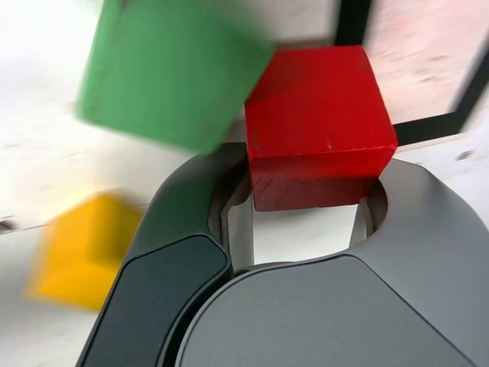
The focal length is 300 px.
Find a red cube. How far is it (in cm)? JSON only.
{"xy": [316, 127], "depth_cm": 8.2}
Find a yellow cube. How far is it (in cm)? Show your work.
Position in the image: (84, 248)
Opposite edges: (57, 302), (106, 193)
Size in pixels = √((106 - 57)² + (302 - 193)²) = 120 px
Physical size ≈ 5.7 cm
Distance = focal length × physical size / size in pixels = 300 × 5.7 / 120 = 14.2 cm
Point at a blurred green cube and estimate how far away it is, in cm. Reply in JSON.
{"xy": [164, 73], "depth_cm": 7.6}
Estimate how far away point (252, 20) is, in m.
0.109
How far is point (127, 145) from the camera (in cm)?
13.5
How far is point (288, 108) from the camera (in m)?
0.086
